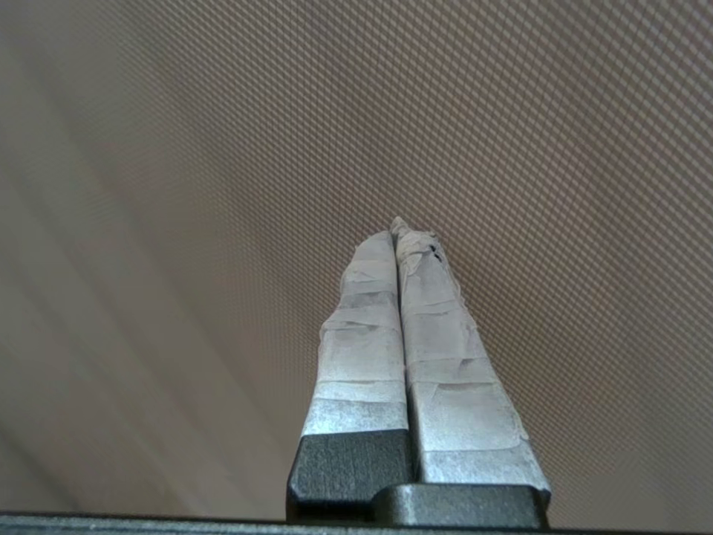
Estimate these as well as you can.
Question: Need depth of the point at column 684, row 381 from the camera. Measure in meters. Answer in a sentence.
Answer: Looking through the camera, the point at column 684, row 381 is about 0.229 metres away.

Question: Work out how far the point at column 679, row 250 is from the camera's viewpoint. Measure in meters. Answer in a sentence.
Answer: In this image, the depth of the point at column 679, row 250 is roughly 0.202 metres.

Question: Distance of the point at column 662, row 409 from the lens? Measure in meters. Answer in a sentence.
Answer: The depth of the point at column 662, row 409 is 0.234 metres.

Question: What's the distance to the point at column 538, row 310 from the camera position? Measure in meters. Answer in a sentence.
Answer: The distance between the lens and the point at column 538, row 310 is 0.217 metres.

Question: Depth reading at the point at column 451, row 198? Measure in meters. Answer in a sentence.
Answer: The camera is separated from the point at column 451, row 198 by 0.213 metres.

